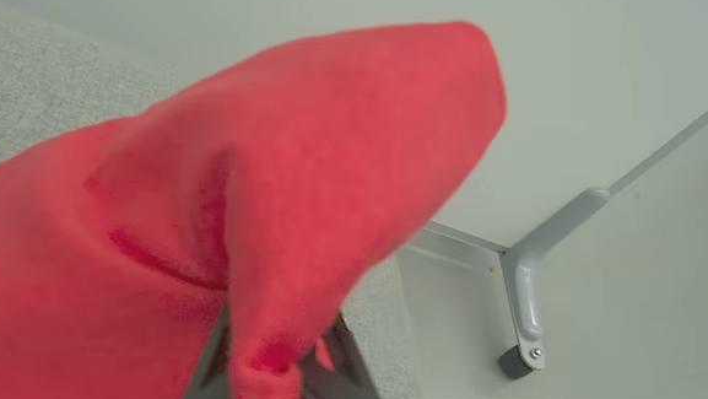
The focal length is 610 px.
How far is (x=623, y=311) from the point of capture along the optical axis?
1.251 metres

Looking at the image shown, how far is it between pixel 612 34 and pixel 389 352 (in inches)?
20.97

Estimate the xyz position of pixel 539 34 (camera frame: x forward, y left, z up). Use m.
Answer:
(0.701, -0.192, 0.173)

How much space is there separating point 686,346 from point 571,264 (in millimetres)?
276

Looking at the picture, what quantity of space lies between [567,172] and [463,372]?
1.121 feet

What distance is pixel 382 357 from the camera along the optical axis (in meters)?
0.308

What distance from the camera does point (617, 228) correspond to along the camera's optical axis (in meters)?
1.441

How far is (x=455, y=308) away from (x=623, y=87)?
0.415m

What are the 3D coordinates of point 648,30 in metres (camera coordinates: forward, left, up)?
(0.710, -0.306, 0.177)

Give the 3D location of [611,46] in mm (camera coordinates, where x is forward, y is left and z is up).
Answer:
(719, -273, 163)

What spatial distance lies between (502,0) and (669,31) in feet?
0.618

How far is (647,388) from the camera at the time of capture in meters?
1.160

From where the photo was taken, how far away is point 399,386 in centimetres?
30.1

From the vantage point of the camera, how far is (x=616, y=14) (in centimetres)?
69.3

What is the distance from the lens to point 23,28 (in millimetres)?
329

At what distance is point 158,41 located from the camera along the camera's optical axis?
0.655 m

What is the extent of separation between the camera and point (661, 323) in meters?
1.281
